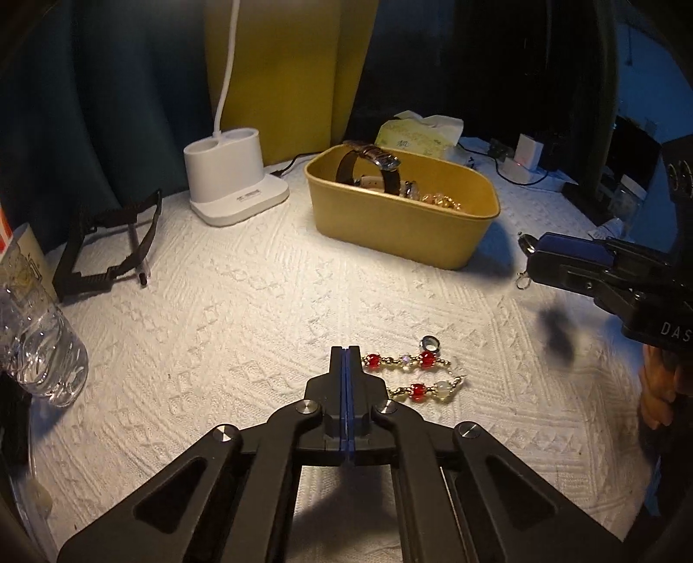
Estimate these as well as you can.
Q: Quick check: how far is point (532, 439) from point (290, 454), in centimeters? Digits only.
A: 14.3
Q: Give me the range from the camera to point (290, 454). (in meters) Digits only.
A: 0.057
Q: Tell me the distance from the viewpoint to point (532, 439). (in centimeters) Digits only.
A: 10.7
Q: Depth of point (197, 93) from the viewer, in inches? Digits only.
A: 9.3
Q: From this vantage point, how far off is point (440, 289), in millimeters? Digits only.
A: 191
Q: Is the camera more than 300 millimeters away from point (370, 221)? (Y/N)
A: N
